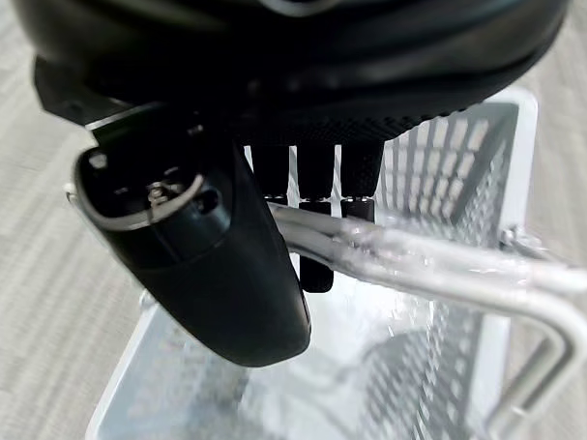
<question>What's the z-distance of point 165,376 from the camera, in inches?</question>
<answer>About 10.4 inches.</answer>
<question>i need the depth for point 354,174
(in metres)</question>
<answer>About 0.109 metres.</answer>
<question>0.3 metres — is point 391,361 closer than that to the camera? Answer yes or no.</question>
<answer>No.</answer>
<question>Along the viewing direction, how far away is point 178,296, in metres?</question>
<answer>About 0.064 metres.</answer>
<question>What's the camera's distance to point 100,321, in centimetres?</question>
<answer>About 65.2 centimetres.</answer>
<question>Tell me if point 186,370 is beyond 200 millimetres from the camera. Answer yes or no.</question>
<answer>Yes.</answer>
